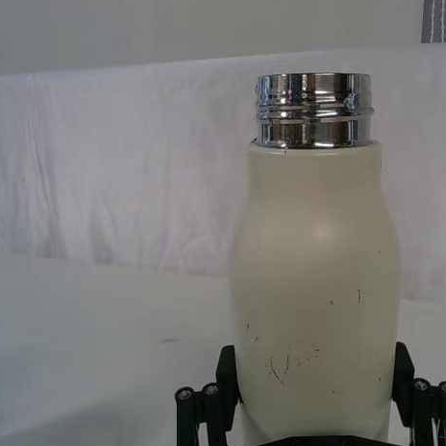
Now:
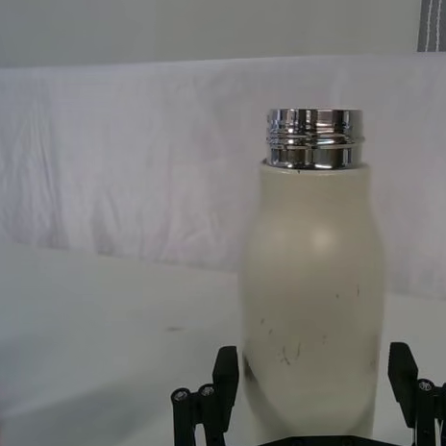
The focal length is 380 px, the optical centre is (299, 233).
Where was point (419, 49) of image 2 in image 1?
[423, 46]
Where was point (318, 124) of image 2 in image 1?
[317, 91]
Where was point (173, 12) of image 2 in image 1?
[171, 16]
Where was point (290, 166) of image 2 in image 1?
[284, 146]
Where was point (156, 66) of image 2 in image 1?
[152, 68]
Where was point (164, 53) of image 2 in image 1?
[163, 57]
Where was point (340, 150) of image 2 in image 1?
[344, 123]
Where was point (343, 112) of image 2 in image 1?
[347, 77]
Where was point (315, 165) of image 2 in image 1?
[314, 144]
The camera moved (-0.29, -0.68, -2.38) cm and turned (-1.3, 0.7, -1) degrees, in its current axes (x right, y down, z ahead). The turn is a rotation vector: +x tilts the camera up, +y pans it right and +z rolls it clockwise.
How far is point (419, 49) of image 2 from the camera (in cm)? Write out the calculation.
Same point in image 1: (423, 46)
Lens distortion: small
With the camera's turn undone = (423, 46) rotated by (1.3, -0.7, 1) degrees = (423, 38)
Shift in y = 38 - 49 = -11 px
Pixels from centre = 38 - 233 = -195 px
Depth = (focal length × move down - pixels from centre × move ahead) / shift = (380 × (-0.68) - (-195) × (-2.38)) / (-11) = (-258.4 - 464.1) / (-11) = -722.5 / (-11) = 65.7 cm
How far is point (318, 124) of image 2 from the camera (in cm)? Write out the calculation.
Same point in image 1: (317, 91)
Lens distortion: small
With the camera's turn undone = (317, 91) rotated by (1.3, -0.7, 1) degrees = (315, 81)
Shift in y = 81 - 124 = -43 px
Pixels from centre = 81 - 233 = -152 px
Depth = (focal length × move down - pixels from centre × move ahead) / shift = (380 × (-0.68) - (-152) × (-2.38)) / (-43) = (-258.4 - 361.76) / (-43) = -620.16 / (-43) = 14.4 cm
